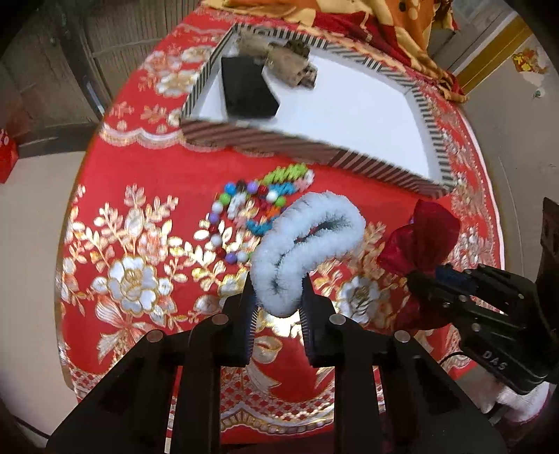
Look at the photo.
Question: How far away does the striped tray at column 266, row 137 sit from the point where this was shot? (in meters)
Answer: 0.175 metres, roughly.

Question: How far away does the fluffy pale blue scrunchie at column 307, row 244 sit from the point where this was shot? (in meters)
Answer: 0.105 metres, roughly.

Question: How far away does point column 422, row 166 sit from the point where this was shot? (in meters)
Answer: 0.254 metres, roughly.

Question: How far away does point column 101, row 178 sit from the point where this was shot? (in meters)
Answer: 0.154 metres, roughly.

Question: How far away does point column 234, row 331 sit from the point where this was shot? (in meters)
Answer: 0.074 metres, roughly.

Question: How far away does the black pouch at column 248, row 87 sit from the point where this was shot? (in meters)
Answer: 0.178 metres, roughly.

